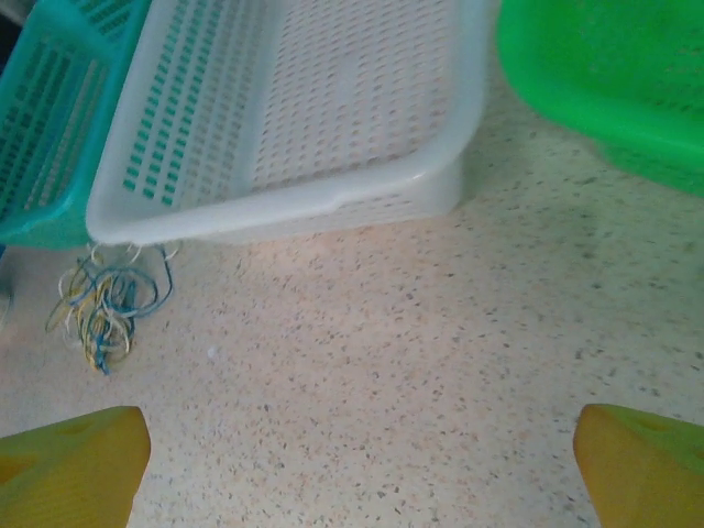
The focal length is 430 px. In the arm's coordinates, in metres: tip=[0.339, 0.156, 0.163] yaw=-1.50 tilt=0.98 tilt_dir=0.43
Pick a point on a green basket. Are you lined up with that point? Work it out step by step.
Green basket: pixel (612, 68)
Spot straight below the gripper: (500, 448)
Error right in the picture ~ 0.090 m
Error up in the picture ~ 0.176 m
Picture right, in the arm's axes = (cos(yaw), sin(yaw)) = (cos(-1.50), sin(-1.50)) = (0.071, -0.997)
Picture up, in the arm's axes = (-sin(yaw), cos(yaw)) = (0.997, 0.071)
Move = error right * picture right + error up * picture up = 0.090 * (0.071, -0.997) + 0.176 * (0.997, 0.071) = (0.182, -0.077) m
Target = tip + move = (0.339, 0.156) + (0.182, -0.077) = (0.521, 0.079) m
Distance to move = sqrt(0.182**2 + (-0.077)**2) = 0.198 m
Lined up (within 0.02 m)? 0.198 >= 0.02, so no
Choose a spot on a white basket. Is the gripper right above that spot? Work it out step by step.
White basket: pixel (275, 118)
Spot straight below the gripper: (500, 448)
Error right in the picture ~ -0.151 m
Error up in the picture ~ 0.271 m
Picture right, in the arm's axes = (cos(yaw), sin(yaw)) = (cos(-1.50), sin(-1.50)) = (0.071, -0.997)
Picture up, in the arm's axes = (-sin(yaw), cos(yaw)) = (0.997, 0.071)
Move = error right * picture right + error up * picture up = -0.151 * (0.071, -0.997) + 0.271 * (0.997, 0.071) = (0.259, 0.170) m
Target = tip + move = (0.339, 0.156) + (0.259, 0.170) = (0.598, 0.326) m
Distance to move = sqrt(0.259**2 + 0.170**2) = 0.310 m
Lined up (within 0.02 m)? 0.310 >= 0.02, so no
